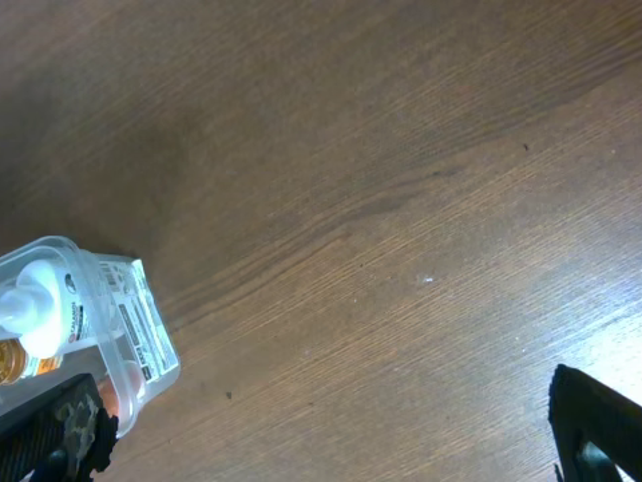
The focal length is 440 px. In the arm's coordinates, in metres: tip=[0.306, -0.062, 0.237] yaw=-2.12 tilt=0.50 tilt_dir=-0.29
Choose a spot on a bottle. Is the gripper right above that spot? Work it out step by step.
Bottle: at (4, 363)
Where the gripper would land: (352, 302)
Error right in the picture ~ -0.252 m
Error up in the picture ~ -0.045 m
Picture right, in the arm's axes = (cos(yaw), sin(yaw)) = (cos(-2.12), sin(-2.12)) = (-0.522, -0.853)
Picture up, in the arm's axes = (-sin(yaw), cos(yaw)) = (0.853, -0.522)
Move = error right * picture right + error up * picture up = -0.252 * (-0.522, -0.853) + (-0.045) * (0.853, -0.522) = (0.093, 0.238) m
Goal = tip + move = (0.306, -0.062) + (0.093, 0.238) = (0.399, 0.176) m
Length of the move = sqrt(0.093**2 + 0.238**2) = 0.256 m
Lined up (within 0.02 m)? 0.256 >= 0.02, so no
